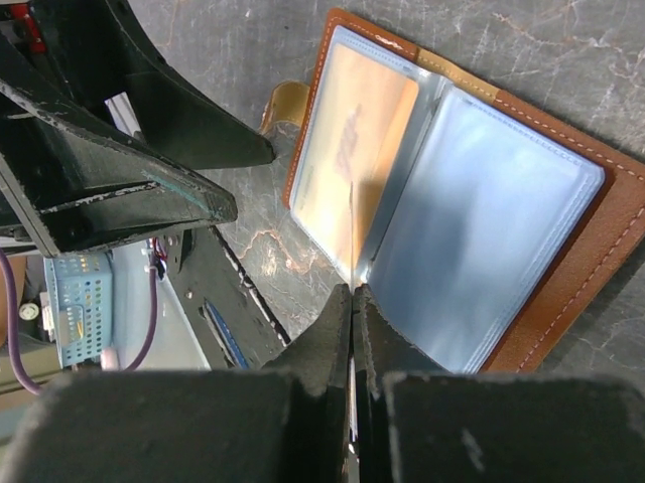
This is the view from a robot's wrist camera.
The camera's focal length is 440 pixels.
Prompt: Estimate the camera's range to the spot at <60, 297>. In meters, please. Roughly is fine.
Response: 0.77 m

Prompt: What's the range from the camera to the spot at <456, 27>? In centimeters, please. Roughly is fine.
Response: 15 cm

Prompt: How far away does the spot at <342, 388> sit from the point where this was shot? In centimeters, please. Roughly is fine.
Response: 6 cm

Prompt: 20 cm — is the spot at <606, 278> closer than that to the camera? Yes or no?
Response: yes

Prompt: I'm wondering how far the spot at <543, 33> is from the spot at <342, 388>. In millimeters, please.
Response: 120 mm

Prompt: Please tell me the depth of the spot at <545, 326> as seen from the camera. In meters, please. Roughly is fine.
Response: 0.12 m

